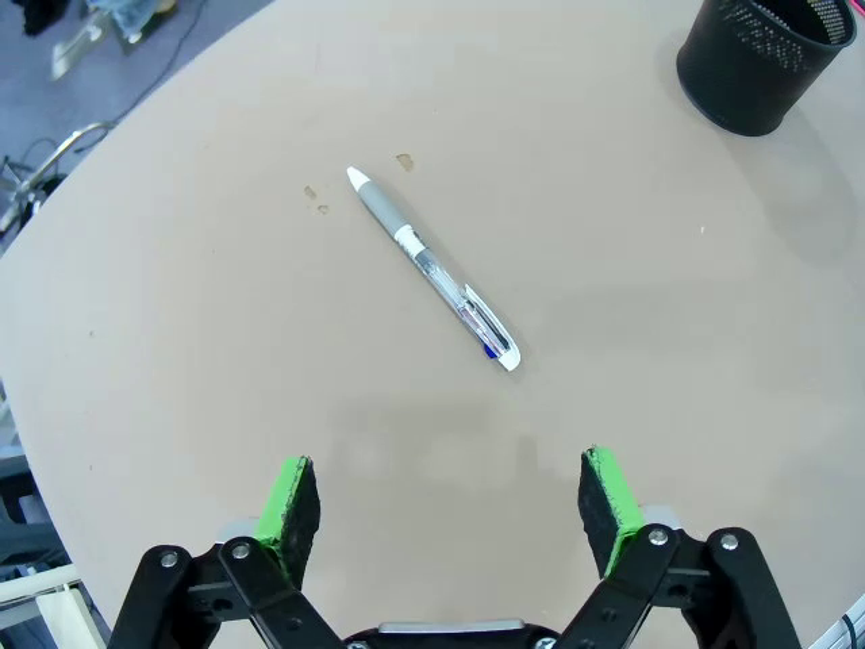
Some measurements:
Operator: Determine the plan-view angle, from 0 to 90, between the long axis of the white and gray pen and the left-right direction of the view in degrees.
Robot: ~51 degrees.
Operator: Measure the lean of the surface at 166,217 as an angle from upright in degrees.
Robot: ~90 degrees.
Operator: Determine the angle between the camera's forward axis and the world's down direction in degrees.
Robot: ~11 degrees.
